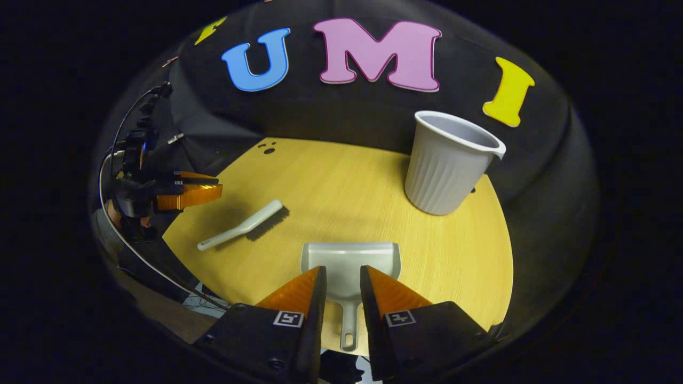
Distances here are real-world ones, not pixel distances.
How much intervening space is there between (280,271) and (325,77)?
25.98 inches

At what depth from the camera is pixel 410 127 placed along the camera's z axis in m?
0.525

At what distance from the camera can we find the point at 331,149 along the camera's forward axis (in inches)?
28.66

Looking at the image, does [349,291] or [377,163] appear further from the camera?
[377,163]

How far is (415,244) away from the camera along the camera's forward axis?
0.379 m

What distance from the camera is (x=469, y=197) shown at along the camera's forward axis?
0.474 meters

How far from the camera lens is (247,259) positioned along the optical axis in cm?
36.2

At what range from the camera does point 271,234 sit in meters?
0.420

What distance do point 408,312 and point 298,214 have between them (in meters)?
0.434

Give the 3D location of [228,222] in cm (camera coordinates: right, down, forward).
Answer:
(-36.4, 9.3, 45.2)

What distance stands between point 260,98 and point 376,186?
659 mm

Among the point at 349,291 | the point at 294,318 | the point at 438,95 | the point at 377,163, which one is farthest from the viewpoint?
the point at 377,163

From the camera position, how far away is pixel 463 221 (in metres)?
0.409

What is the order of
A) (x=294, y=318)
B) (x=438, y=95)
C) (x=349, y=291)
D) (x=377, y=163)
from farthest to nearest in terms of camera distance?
(x=377, y=163), (x=438, y=95), (x=349, y=291), (x=294, y=318)

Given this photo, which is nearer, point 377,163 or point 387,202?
point 387,202

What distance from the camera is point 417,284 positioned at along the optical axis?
0.302m

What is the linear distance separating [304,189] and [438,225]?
423mm

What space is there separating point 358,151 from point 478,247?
0.604m

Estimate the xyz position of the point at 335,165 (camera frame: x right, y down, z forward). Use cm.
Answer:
(-2.4, -13.1, 63.0)

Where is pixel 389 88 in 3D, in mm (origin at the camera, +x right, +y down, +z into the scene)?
(145, -373, 411)

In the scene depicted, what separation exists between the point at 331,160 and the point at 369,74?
39.3cm

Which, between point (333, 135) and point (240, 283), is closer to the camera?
point (240, 283)

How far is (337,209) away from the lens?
0.476 m
